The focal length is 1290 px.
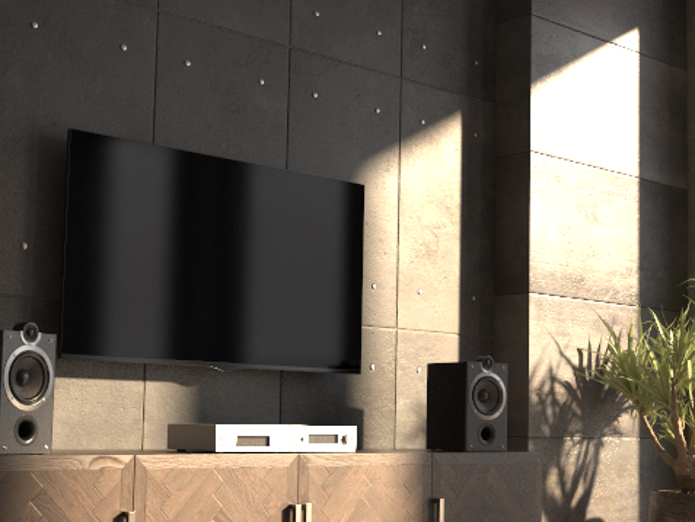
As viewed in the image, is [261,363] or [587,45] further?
[587,45]

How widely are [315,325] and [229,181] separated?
24.7 inches

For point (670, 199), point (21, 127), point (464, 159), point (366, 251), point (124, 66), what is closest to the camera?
point (21, 127)

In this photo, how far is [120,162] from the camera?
13.7 ft

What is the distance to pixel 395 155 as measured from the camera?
16.9ft

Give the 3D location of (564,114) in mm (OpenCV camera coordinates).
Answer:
(950, -639, 5614)

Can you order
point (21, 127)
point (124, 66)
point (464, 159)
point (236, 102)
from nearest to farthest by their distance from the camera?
1. point (21, 127)
2. point (124, 66)
3. point (236, 102)
4. point (464, 159)

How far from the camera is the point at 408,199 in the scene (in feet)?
17.0

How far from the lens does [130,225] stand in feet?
13.8

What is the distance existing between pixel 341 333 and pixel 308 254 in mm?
326

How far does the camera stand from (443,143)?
5361 millimetres

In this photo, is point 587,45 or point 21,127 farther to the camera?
point 587,45

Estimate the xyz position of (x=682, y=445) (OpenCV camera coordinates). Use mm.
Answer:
(1414, 777, 5365)

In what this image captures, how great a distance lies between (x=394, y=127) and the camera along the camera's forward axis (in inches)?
203

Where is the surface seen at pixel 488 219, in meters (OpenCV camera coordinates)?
(0.61, -0.18, 5.52)

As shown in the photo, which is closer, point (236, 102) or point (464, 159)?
point (236, 102)

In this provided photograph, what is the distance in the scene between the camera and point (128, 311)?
4165 millimetres

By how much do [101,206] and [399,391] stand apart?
1537 millimetres

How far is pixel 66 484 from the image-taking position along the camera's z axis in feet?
11.4

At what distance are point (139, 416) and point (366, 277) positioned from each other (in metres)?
1.16

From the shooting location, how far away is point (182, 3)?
451 cm

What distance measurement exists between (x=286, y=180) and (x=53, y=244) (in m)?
0.93

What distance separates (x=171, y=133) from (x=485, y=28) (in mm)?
1769
